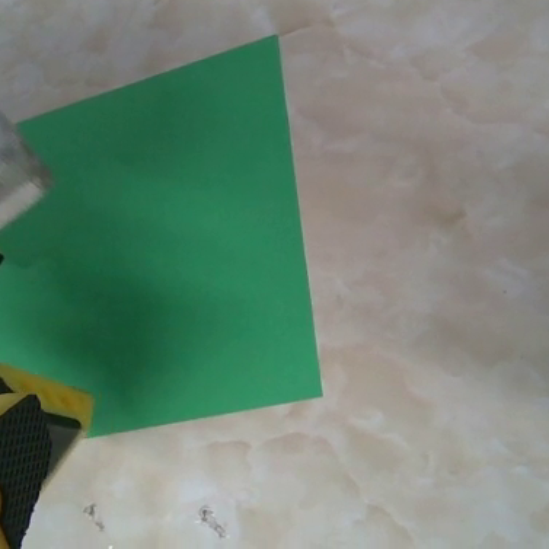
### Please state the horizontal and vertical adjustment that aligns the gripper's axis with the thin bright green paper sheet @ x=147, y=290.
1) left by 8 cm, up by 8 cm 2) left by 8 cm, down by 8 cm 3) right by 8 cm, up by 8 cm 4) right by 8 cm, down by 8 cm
2)

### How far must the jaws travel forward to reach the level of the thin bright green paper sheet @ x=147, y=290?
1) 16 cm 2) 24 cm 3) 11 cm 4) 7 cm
1)

